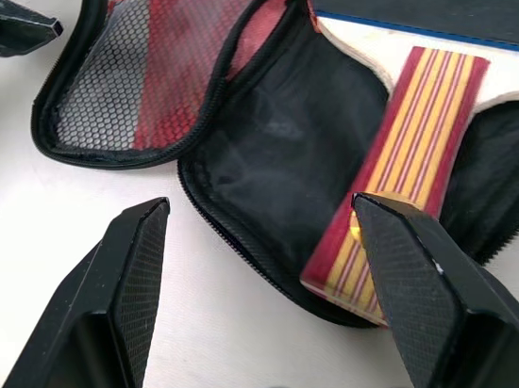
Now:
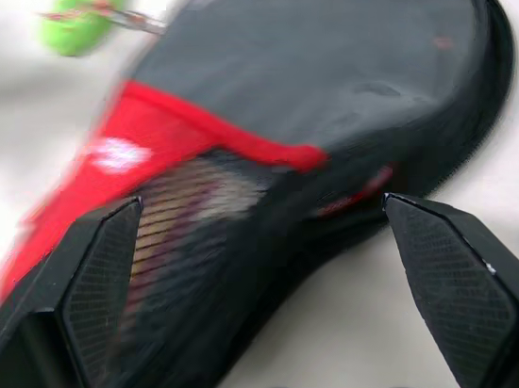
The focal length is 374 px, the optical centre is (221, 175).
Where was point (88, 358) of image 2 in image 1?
on the gripper
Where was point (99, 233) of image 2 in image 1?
on the gripper
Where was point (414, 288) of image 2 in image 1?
on the gripper
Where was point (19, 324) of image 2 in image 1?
on the gripper
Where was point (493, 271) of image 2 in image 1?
on the gripper
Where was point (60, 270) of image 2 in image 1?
on the gripper
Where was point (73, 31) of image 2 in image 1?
out of view
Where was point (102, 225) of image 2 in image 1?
on the gripper
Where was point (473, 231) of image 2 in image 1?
on the gripper
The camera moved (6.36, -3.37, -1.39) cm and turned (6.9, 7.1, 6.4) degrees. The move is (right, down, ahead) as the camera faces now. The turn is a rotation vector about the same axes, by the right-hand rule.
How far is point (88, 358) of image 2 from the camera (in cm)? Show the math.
Same point in image 1: it moves with the camera, so can't triangulate
Depth by eye: about 6.5 cm
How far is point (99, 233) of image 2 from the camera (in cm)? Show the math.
Same point in image 1: it moves with the camera, so can't triangulate
Depth by eye: about 7.4 cm
